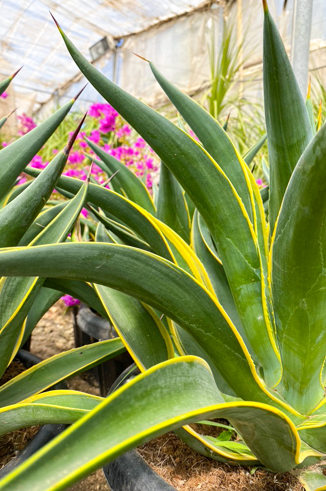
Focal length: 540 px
**Question:** how long is the thing, the leaf tip spine at pixel (x=74, y=136)
**Answer:** 4.4 cm.

**Question:** distance from camera to the curved leaf at pixel (x=282, y=116)?
**Answer:** 51.8 cm.

**Question:** Tell me the width of the leaf tip spine at pixel (x=74, y=136) in the real world.
**Answer:** 0.5 cm.

**Question:** How far off is the green succulent leaf at pixel (x=213, y=209) from whoever took this picture?
**Answer:** 53.8 cm.

**Question:** What distance is the leaf tip spine at pixel (x=74, y=136) from the camera at?
**Answer:** 48.8 cm.

